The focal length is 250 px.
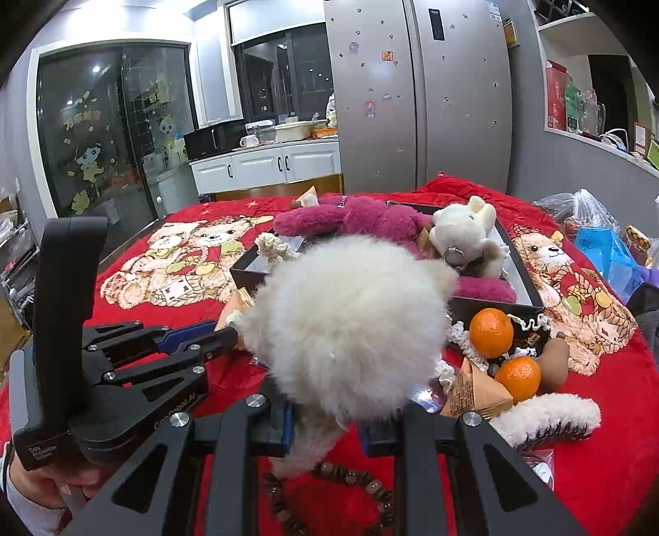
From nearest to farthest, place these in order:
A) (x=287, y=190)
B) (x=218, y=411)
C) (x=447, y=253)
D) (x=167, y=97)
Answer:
(x=218, y=411)
(x=447, y=253)
(x=287, y=190)
(x=167, y=97)

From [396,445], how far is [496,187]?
136.2 cm

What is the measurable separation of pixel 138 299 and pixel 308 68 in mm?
2150

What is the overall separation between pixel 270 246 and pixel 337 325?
0.185 m

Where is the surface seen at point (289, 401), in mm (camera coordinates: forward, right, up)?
(79, -12, -40)

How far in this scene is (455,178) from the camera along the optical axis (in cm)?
45.7

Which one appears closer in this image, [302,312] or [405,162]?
[302,312]

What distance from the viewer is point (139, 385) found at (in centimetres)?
9.2

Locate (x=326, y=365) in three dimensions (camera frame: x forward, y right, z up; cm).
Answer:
(6.3, 0.1, -2.1)

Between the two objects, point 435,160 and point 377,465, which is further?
point 435,160

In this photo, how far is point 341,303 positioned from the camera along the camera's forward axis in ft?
0.212

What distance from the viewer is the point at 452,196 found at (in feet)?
1.455

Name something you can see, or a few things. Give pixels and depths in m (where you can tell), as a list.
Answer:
- bead bracelet (330, 483)
- fluffy hair clip (552, 417)
- fluffy cream pom-pom toy (350, 326): 0.061 m

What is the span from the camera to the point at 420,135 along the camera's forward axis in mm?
969

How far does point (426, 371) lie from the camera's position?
0.064 meters

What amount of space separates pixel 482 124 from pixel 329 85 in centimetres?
131.2

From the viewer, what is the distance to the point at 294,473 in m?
0.082

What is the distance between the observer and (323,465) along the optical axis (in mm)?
124
